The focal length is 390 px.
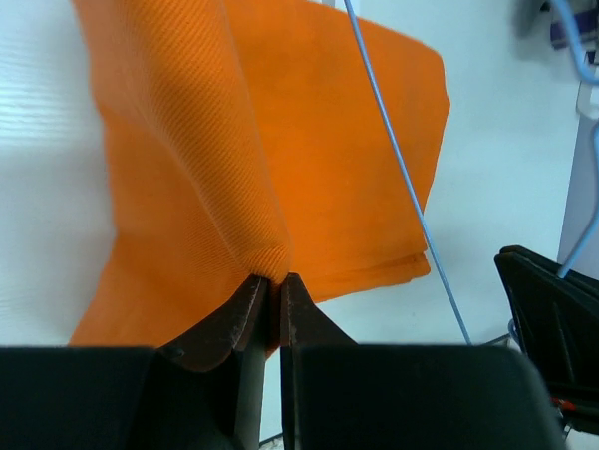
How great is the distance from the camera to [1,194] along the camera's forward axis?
24.9 centimetres

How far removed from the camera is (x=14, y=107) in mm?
245

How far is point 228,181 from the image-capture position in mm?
121

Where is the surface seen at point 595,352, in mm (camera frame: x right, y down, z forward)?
(161, 69, 211)

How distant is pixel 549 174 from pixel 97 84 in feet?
2.130

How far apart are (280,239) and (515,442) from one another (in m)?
0.106

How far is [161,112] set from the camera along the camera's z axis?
11.5cm

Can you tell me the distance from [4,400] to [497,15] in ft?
1.961

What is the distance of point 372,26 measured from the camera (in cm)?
37.7

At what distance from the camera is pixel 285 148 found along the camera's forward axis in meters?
0.329

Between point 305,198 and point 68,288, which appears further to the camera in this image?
point 305,198

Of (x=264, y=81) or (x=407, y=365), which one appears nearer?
(x=407, y=365)

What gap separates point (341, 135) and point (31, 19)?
24.1 centimetres

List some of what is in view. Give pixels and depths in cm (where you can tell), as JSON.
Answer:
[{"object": "hanger wire", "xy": [404, 169]}, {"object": "trousers", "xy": [275, 138], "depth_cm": 32.3}]

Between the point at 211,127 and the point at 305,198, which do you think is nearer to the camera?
the point at 211,127

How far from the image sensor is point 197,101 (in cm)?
11.2

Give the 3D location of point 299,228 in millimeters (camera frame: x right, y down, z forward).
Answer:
(0, 4, 361)

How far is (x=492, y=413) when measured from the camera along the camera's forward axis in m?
0.030
